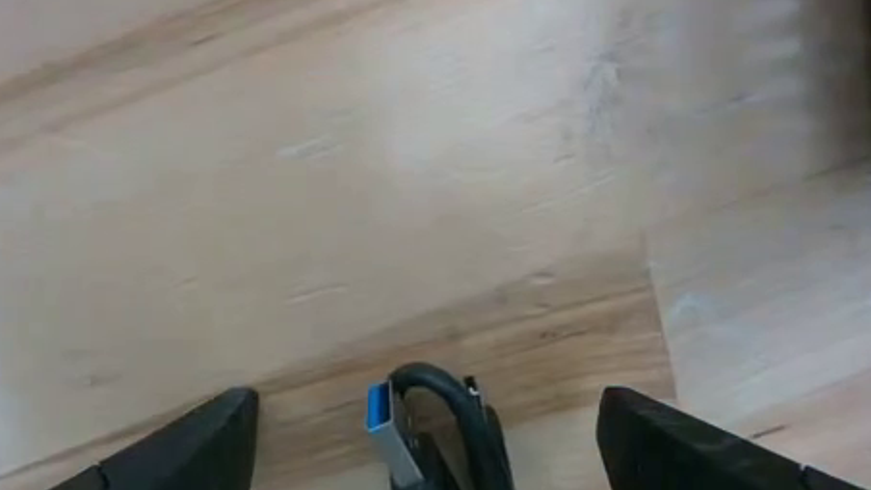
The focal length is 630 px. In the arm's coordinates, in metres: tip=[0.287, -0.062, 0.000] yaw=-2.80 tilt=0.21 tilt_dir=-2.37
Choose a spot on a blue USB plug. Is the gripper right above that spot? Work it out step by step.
Blue USB plug: pixel (430, 477)
Going straight down, the gripper lands at: (431, 413)
Offset right in the picture ≈ -0.003 m
Offset up in the picture ≈ -0.005 m
Picture right, in the arm's axes = (cos(yaw), sin(yaw)) = (cos(-2.80), sin(-2.80)) = (-0.942, -0.335)
Picture up, in the arm's axes = (-sin(yaw), cos(yaw)) = (0.335, -0.942)
Move = offset right × picture right + offset up × picture up = -0.003 × (-0.942, -0.335) + (-0.005) × (0.335, -0.942) = (0.001, 0.006) m
Target = tip + move = (0.287, -0.062) + (0.001, 0.006) = (0.288, -0.056) m
Length of the move = √(0.001² + 0.006²) = 0.006 m
Lined up (within 0.02 m)? 0.006 < 0.02, so yes
